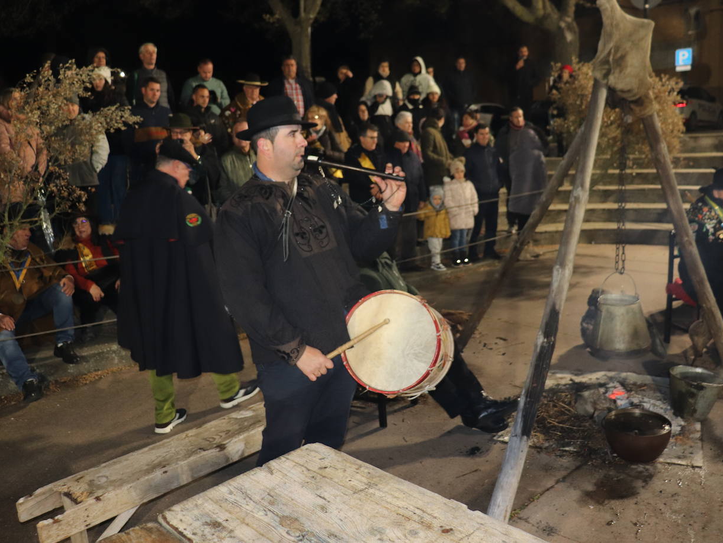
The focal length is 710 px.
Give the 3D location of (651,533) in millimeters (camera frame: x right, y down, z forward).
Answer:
(1531, 1385, 3724)

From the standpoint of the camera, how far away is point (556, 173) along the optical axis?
537 centimetres

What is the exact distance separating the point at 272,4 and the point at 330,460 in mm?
13731

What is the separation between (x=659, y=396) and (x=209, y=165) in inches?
202

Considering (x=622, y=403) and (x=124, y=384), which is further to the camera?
(x=124, y=384)

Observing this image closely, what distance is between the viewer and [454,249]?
9925mm

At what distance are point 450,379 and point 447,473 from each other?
0.77m

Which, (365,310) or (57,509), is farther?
(57,509)

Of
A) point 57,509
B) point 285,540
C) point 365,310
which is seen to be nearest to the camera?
point 285,540

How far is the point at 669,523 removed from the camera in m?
3.81

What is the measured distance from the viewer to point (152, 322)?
4.98m

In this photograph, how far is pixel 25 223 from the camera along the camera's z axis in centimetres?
596

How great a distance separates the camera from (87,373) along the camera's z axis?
651cm

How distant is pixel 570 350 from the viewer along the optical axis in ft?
21.8

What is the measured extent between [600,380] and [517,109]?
650cm

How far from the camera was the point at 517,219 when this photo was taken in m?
11.0

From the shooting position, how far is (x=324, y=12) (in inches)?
777

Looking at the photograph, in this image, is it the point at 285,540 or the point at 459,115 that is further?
the point at 459,115

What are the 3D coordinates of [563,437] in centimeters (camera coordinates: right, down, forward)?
(139, 114, 485)

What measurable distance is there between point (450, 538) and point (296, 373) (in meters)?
1.27

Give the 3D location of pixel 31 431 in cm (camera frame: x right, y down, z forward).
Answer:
(-250, 121, 538)

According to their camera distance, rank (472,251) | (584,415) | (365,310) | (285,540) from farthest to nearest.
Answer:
1. (472,251)
2. (584,415)
3. (365,310)
4. (285,540)

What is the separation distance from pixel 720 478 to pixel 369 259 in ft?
8.45
